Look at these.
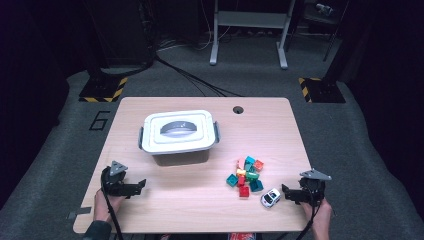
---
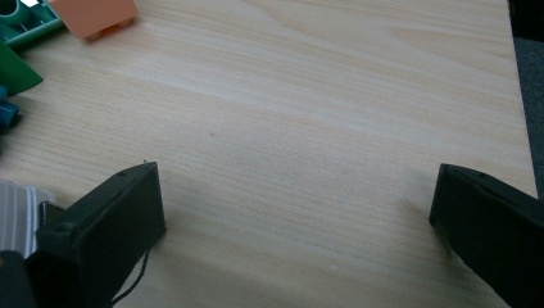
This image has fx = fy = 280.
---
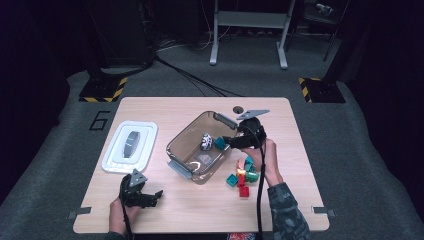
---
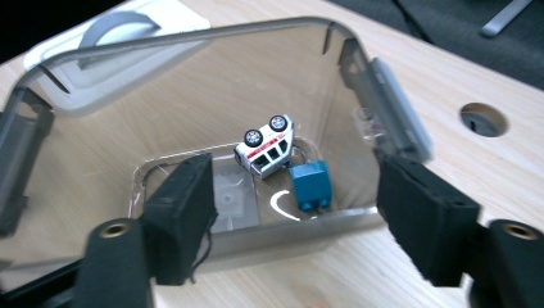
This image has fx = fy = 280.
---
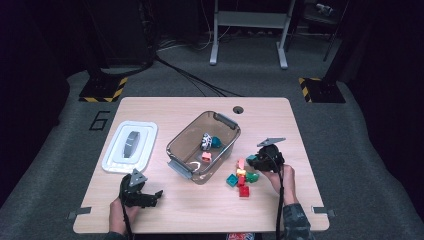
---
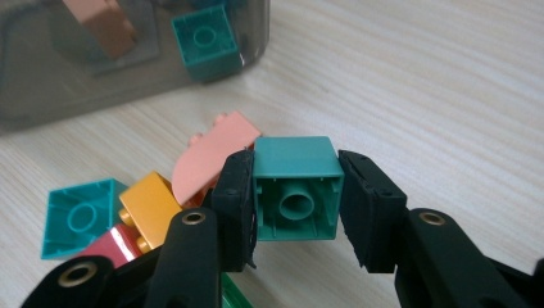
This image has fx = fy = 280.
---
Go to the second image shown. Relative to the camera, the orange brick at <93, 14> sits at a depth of 13 centimetres.
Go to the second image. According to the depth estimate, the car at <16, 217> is 8 centimetres from the camera.
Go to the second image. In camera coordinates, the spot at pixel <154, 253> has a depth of 9 centimetres.
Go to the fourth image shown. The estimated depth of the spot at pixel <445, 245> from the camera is 7 centimetres.
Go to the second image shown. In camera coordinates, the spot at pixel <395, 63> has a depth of 13 centimetres.
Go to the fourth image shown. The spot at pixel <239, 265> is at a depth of 24 centimetres.
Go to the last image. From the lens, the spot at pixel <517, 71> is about 17 centimetres away.
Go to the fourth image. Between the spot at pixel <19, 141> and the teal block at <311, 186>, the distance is 21 centimetres.
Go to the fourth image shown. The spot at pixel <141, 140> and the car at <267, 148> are 14 centimetres apart.
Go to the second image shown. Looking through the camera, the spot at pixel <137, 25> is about 14 centimetres away.
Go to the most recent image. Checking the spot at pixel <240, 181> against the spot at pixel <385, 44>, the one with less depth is the spot at pixel <240, 181>.
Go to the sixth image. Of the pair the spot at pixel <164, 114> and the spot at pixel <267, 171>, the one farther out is the spot at pixel <164, 114>.
